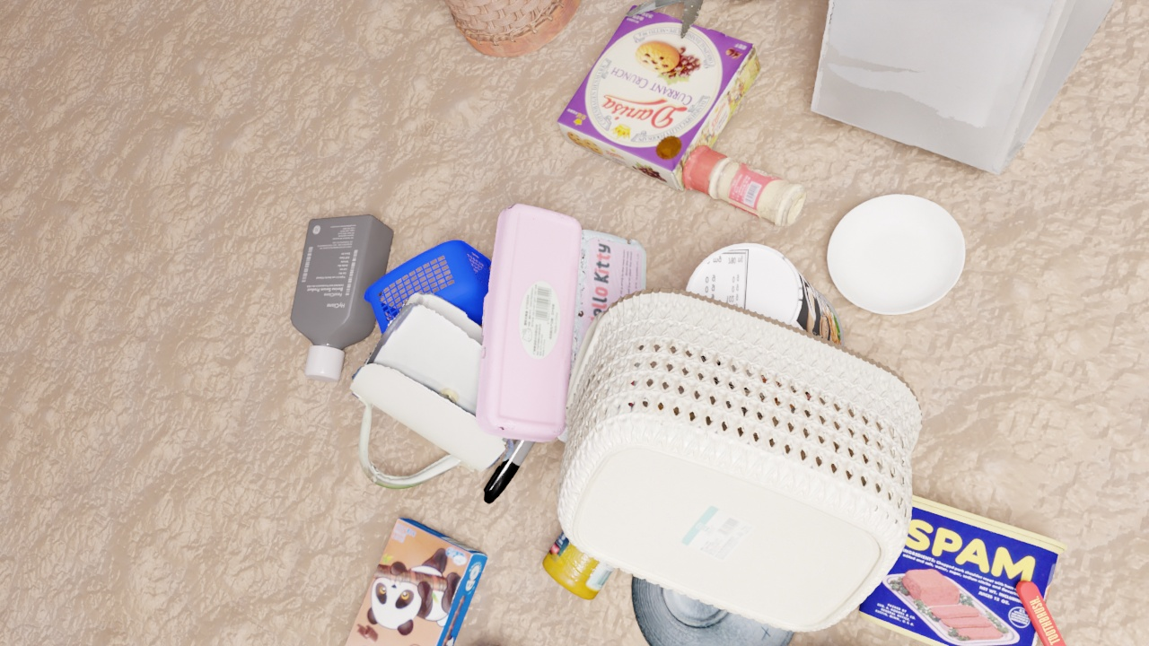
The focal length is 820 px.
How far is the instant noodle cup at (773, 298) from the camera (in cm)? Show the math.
Edge pixels: (687, 281), (842, 335)
Actual size: about 13.0 cm
Size in pixels = sqrt((842 - 687)^2 + (335 - 281)^2) = 164 px
Distance from the camera = focal length * actual size / size in pixels = 820 * 13.0 / 164 = 65.0 cm
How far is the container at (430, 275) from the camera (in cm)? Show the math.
Edge pixels: (366, 289), (487, 289)
Actual size: about 11.6 cm
Size in pixels = 487 - 366 = 121 px
Distance from the camera = focal length * actual size / size in pixels = 820 * 11.6 / 121 = 78.6 cm
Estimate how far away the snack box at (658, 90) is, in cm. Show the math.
Edge pixels: (703, 26), (617, 160)
Actual size: about 15.5 cm
Size in pixels = sqrt((703 - 617)^2 + (160 - 26)^2) = 159 px
Distance from the camera = focal length * actual size / size in pixels = 820 * 15.5 / 159 = 79.9 cm
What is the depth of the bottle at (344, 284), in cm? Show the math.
Edge pixels: (355, 215), (322, 380)
Actual size: about 17.8 cm
Size in pixels = sqrt((355 - 322)^2 + (380 - 215)^2) = 168 px
Distance from the camera = focal length * actual size / size in pixels = 820 * 17.8 / 168 = 86.9 cm
